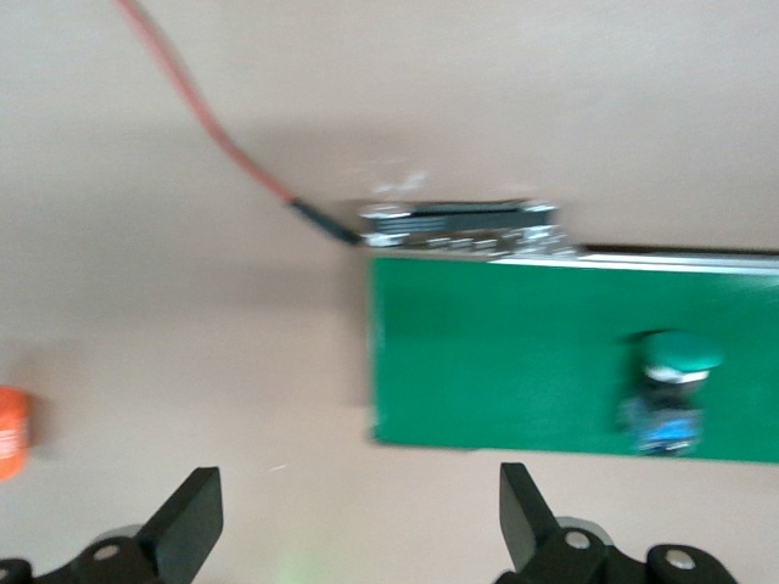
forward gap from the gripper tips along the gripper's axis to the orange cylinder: 0.254 m
